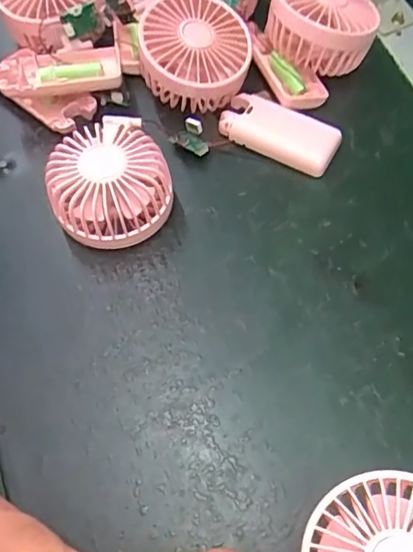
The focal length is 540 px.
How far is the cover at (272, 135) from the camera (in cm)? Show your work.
Opposite edges: (223, 111), (332, 159)
True size ≈ 9.5 cm
Size in pixels = √((332 - 223)² + (159 - 111)²) = 119 px
Depth = focal length × true size / size in pixels = 540 × 9.5 / 119 = 43.1 cm
